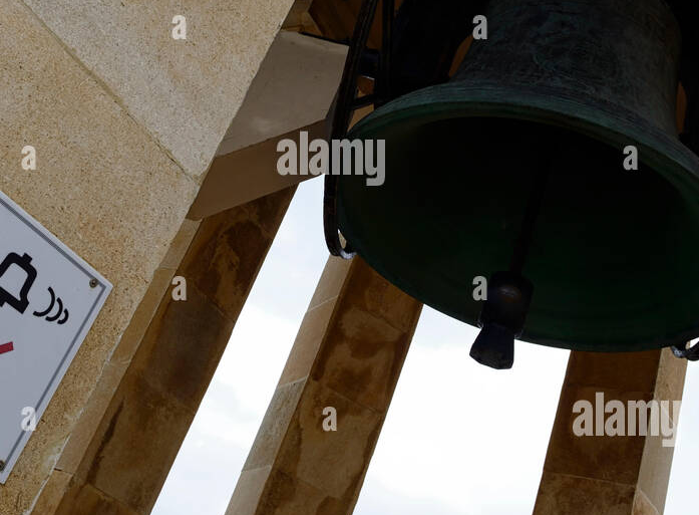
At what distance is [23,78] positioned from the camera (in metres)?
2.02

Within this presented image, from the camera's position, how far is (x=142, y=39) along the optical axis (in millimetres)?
2244

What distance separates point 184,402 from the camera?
8026mm

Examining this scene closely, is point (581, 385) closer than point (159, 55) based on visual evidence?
No

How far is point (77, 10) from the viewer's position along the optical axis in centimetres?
211

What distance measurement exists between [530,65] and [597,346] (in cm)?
103

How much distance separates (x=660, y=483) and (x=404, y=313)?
2530 mm

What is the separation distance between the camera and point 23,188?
2039mm

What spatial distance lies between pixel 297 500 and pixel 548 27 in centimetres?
555

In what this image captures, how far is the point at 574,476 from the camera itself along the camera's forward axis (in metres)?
7.78

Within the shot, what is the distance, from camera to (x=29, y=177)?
6.72 ft

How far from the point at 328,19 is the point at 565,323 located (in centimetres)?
491

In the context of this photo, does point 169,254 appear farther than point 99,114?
Yes

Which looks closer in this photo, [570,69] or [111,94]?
[111,94]

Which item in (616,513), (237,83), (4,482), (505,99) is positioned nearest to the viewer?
(4,482)

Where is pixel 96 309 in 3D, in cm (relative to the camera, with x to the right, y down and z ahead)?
(-53, 11, 217)

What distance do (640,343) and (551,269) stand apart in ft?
1.38

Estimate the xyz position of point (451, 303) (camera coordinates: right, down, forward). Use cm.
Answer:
(37, 16, 374)

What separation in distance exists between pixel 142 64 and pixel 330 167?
4.11 feet

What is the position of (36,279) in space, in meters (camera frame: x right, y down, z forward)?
(-0.63, 0.04, 2.06)

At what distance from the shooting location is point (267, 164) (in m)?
6.23

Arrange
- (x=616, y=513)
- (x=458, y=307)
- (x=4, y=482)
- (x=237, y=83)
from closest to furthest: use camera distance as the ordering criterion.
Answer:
1. (x=4, y=482)
2. (x=237, y=83)
3. (x=458, y=307)
4. (x=616, y=513)

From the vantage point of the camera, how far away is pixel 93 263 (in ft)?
7.14
